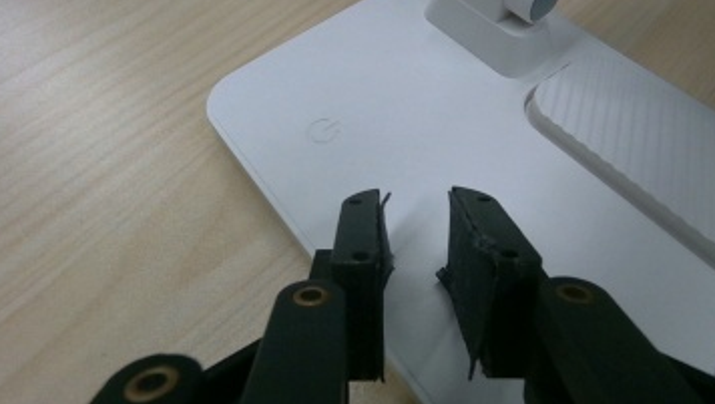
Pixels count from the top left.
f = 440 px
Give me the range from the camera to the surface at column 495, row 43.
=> Approx. 13.8 centimetres.
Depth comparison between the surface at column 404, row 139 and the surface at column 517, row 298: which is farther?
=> The surface at column 404, row 139.
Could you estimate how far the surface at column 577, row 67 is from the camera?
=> Approx. 13.5 centimetres.
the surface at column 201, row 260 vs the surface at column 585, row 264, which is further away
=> The surface at column 201, row 260.
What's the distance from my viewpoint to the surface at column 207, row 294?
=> Approx. 12.8 centimetres.
